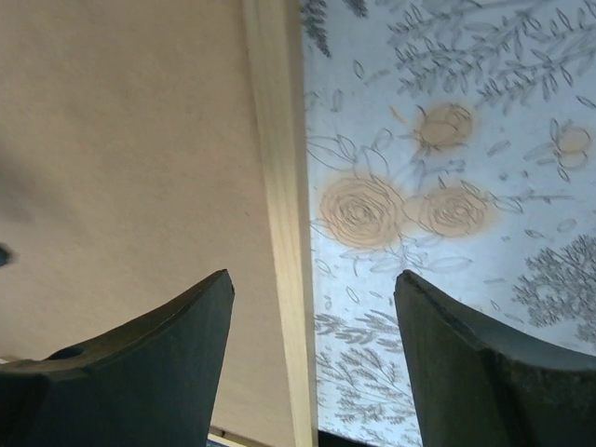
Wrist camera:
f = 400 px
Q1. Find the depth of the spot at (264, 403). [millimetres]
A1. About 330 mm

Q2. Of the two, the spot at (353, 239) and the spot at (236, 350), which one is farther back?
A2. The spot at (236, 350)

Q3. Find the distance between the spot at (265, 88) and the spot at (236, 350). [millimetres]
A3. About 203 mm

Q4. Give me the difference in range between the spot at (570, 201) and the spot at (135, 409), the first being farther. [millimetres]
A4. About 82 mm

